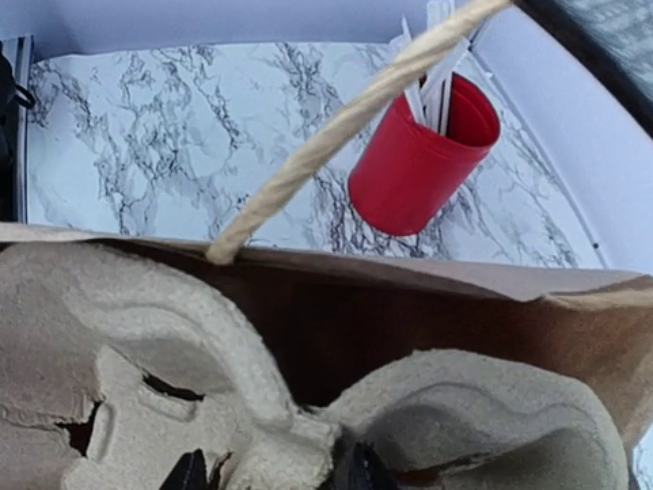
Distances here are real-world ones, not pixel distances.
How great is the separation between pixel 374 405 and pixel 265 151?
18.03 inches

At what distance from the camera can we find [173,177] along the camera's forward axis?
0.459 metres

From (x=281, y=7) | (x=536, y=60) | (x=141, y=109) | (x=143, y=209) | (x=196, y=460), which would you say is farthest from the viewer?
(x=536, y=60)

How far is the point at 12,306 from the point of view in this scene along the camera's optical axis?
96 mm

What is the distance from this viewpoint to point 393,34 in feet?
2.444

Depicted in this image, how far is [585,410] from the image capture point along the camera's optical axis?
107 mm

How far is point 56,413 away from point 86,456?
1.7cm

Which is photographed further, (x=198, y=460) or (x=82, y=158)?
(x=82, y=158)

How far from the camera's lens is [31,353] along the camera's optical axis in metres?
0.104

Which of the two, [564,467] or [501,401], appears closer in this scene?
[501,401]

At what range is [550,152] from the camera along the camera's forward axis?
27.84 inches

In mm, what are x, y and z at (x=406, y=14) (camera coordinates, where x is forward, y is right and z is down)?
(713, 141, -382)

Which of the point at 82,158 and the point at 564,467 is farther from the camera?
the point at 82,158

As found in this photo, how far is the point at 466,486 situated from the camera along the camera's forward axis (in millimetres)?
130

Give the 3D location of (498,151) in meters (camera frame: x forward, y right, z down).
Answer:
(0.648, 0.254, -0.134)

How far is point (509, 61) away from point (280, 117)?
459mm

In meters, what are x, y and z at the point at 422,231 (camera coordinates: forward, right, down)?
(0.526, 0.110, -0.015)

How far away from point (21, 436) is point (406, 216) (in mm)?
420

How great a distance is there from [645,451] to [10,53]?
983 mm

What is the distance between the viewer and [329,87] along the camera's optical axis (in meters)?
0.599

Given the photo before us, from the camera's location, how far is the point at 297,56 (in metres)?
0.614

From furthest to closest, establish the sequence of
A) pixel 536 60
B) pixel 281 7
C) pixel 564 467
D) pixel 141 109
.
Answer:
pixel 536 60
pixel 281 7
pixel 141 109
pixel 564 467

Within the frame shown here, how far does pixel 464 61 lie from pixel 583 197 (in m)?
0.298
